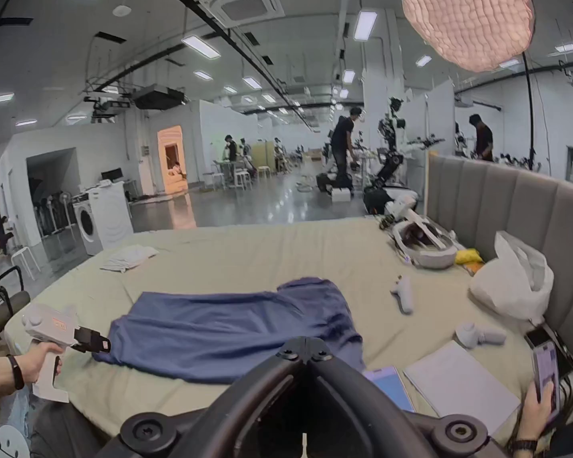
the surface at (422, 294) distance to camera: 526 mm.
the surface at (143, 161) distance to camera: 6698 mm.
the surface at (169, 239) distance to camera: 1188 mm.
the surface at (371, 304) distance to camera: 530 mm.
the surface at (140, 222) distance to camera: 4004 mm.
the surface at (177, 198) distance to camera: 5870 mm.
